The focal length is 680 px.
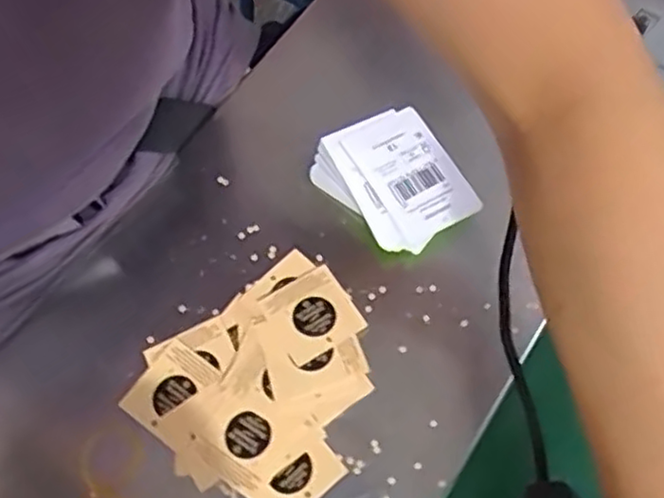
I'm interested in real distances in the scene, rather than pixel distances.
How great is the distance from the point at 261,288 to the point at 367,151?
0.099 m

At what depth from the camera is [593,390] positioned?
0.225 meters

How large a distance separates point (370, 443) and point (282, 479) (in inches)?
1.84

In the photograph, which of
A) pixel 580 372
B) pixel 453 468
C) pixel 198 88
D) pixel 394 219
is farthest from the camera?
pixel 198 88

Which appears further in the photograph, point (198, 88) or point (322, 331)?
point (198, 88)

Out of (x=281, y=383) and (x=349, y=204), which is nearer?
(x=281, y=383)

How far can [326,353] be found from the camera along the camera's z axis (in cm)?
35.9

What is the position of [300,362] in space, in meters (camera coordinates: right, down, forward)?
(-0.016, 0.059, 0.357)

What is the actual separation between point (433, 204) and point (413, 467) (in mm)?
141

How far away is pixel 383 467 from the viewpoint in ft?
1.115

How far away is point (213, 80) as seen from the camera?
43.6cm

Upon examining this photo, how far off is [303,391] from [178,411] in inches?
2.55

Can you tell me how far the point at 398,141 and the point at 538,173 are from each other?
168 millimetres

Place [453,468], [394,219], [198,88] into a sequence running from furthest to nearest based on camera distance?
[198,88], [394,219], [453,468]

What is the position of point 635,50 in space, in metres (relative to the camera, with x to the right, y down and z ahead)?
(0.102, -0.067, 0.224)

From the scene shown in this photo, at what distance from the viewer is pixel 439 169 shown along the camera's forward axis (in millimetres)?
388

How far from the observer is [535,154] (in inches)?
9.27

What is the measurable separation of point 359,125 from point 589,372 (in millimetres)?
227

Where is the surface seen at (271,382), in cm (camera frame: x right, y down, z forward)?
(-3.1, 6.9, 35.4)

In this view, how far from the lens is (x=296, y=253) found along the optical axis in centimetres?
38.8

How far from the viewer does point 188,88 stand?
1.375ft

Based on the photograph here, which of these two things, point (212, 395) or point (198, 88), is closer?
point (212, 395)

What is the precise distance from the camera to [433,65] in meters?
0.742
